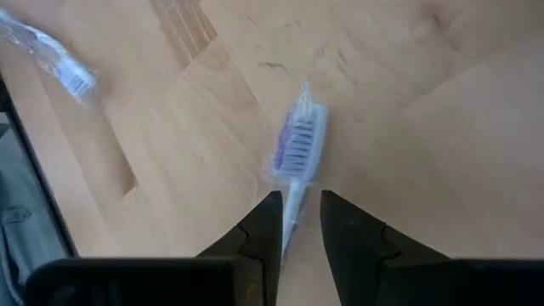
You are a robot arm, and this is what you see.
From the camera, how far is the surface at (x=476, y=133) (m)?
The surface at (x=476, y=133) appears at a camera distance of 0.087 m.
Find the depth of the surface at (x=346, y=71). Report lengths in m.
In camera coordinates, the surface at (x=346, y=71) has a depth of 0.104 m.
distance camera the bench at (x=408, y=153)
Report lengths in m.
Along the camera's viewing axis, the bench at (x=408, y=153) is 0.097 m out.
Checking: how far is the purple toothbrush at (x=296, y=153) from my camera right now (m)?
The purple toothbrush at (x=296, y=153) lies at roughly 0.110 m from the camera.
the depth at the surface at (x=19, y=143) (m)?
The depth at the surface at (x=19, y=143) is 0.222 m.
